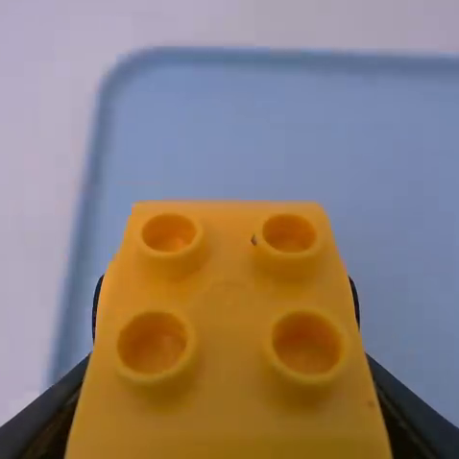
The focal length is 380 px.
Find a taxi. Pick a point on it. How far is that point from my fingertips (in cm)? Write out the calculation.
Where the fingertips would meet: at (227, 373), depth ≈ 9.5 cm
Taxi: at (229, 279), depth ≈ 6.9 cm
Forward = object depth − fingertip depth = 6.9 − 9.5 = -2.6 cm
Right of the fingertips ≈ 0.0 cm
Down from the fingertips ≈ -2.7 cm
Straight-line distance = √(forward² + right² + down²) = √((-2.6)² + 0.0² + (-2.7)²) = 3.7 cm
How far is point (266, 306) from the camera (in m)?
0.066
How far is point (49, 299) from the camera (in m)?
0.179
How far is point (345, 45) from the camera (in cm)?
22.9
